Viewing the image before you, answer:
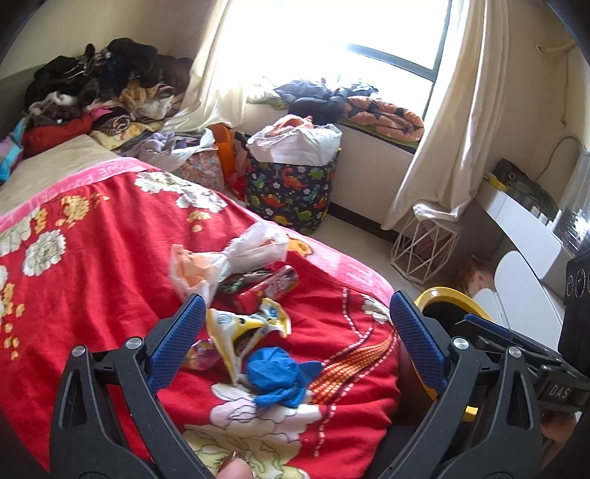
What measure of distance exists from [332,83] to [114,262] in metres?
1.701

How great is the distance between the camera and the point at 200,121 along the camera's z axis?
1338 mm

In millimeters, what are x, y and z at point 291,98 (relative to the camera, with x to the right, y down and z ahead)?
(-24, -942, 1375)

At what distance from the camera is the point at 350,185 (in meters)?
1.482

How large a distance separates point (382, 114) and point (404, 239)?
0.821 metres

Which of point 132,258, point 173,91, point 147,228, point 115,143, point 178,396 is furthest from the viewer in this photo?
point 173,91

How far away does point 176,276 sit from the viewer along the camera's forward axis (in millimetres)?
220

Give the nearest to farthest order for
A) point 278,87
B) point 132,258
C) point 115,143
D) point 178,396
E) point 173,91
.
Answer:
1. point 178,396
2. point 132,258
3. point 115,143
4. point 173,91
5. point 278,87

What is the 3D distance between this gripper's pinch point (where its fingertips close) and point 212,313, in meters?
0.105

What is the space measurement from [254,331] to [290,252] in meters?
0.141

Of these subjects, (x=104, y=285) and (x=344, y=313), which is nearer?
(x=104, y=285)

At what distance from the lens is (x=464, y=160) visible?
89.8 cm

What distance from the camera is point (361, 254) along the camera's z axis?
1.354m

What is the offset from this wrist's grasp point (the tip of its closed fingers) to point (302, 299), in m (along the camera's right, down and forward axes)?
(0.011, 0.057, 0.182)

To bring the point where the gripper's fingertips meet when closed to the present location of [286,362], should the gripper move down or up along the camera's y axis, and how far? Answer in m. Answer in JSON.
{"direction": "down", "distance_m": 0.089}

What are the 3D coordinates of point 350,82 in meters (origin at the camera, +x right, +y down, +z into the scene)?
(0.414, -1.136, 1.385)

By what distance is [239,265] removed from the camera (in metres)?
0.280

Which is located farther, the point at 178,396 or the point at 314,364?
the point at 314,364

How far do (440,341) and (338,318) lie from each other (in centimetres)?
24.4

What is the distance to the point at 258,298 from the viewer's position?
0.844ft

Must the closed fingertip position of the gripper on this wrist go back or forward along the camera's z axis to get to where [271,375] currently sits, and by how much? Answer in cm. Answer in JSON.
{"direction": "forward", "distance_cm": 4.6}

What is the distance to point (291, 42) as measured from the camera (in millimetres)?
1452

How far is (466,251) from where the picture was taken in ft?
3.965

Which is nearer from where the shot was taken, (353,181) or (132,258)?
(132,258)

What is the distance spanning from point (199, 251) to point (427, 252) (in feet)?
4.548

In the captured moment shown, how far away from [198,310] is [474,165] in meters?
1.378

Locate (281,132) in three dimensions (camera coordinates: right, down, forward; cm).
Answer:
(-6.9, -52.4, 108.0)
